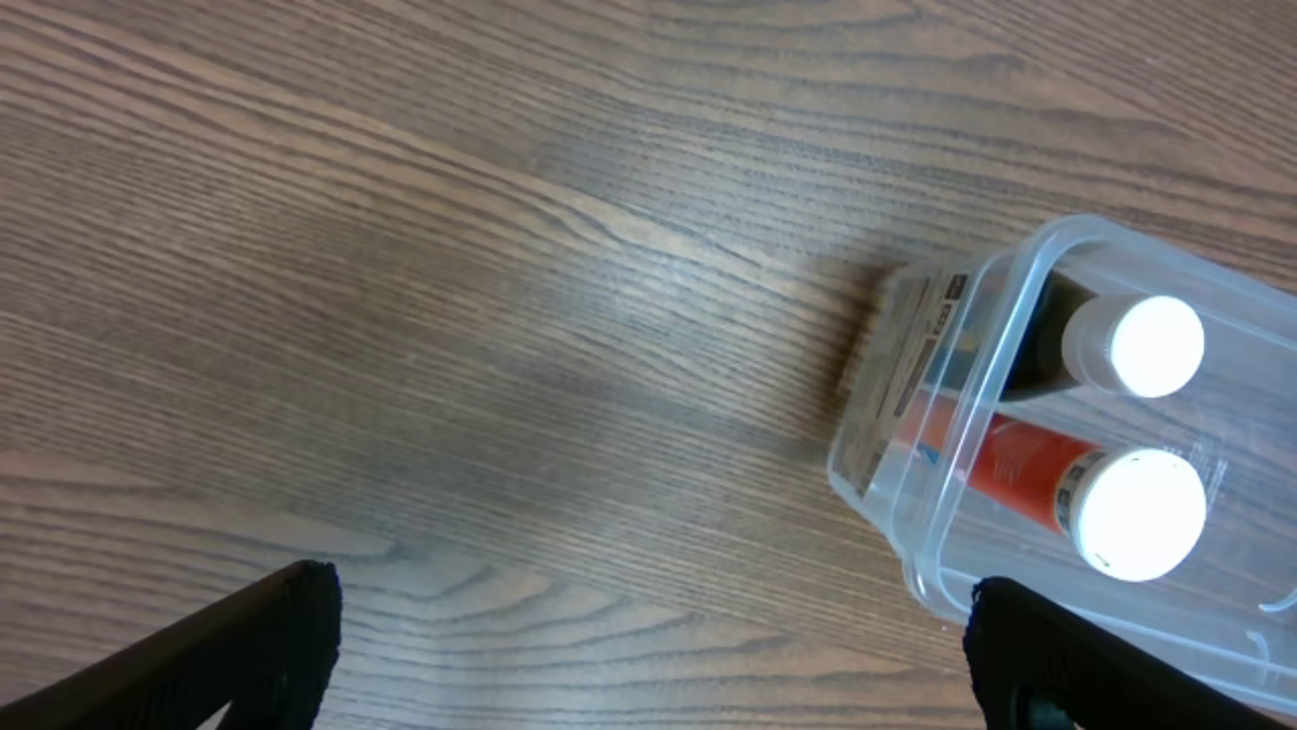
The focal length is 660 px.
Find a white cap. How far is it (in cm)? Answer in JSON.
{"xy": [1131, 335], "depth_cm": 18.4}
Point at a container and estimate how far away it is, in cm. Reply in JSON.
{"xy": [1208, 617], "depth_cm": 34.5}
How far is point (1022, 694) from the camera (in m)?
0.082
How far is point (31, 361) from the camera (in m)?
0.244
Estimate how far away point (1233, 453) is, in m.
0.333
